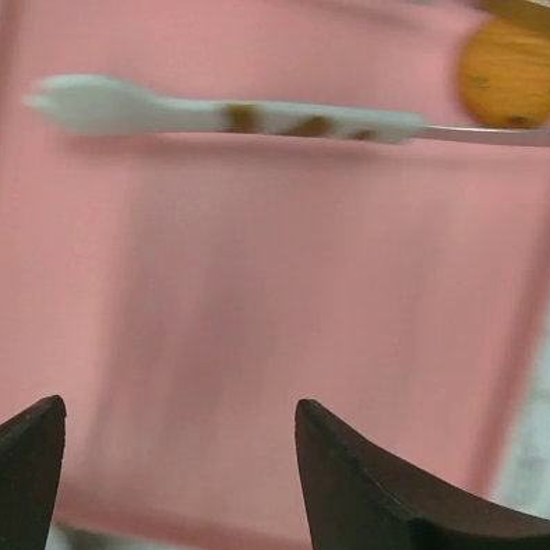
With respect to the pink rectangular tray located at (x=186, y=285), the orange biscuit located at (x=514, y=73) is positioned to the right in the frame.
The pink rectangular tray located at (x=186, y=285) is the target; the vertical direction the orange biscuit needs to travel in the image is down.
